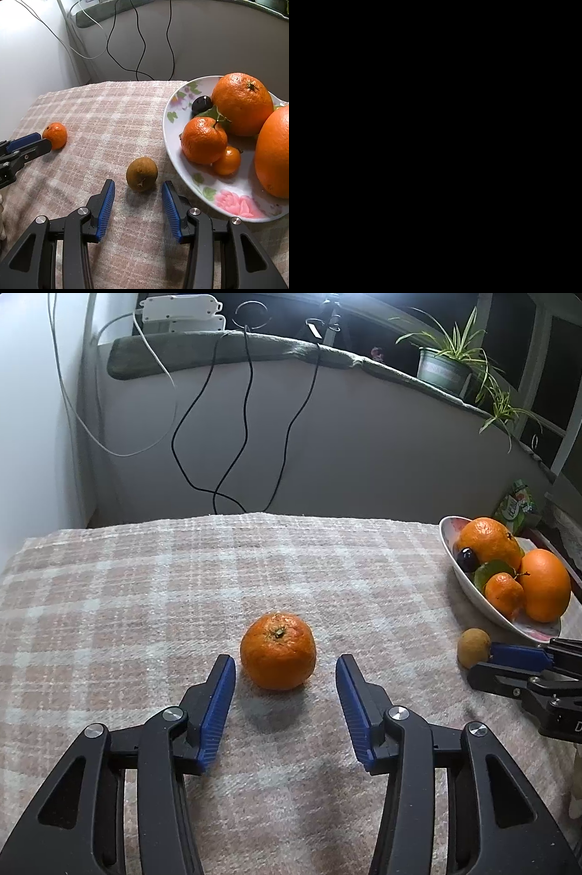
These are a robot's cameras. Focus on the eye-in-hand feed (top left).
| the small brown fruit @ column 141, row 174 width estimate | 28 mm. |
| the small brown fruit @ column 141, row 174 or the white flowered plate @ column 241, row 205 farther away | The small brown fruit. |
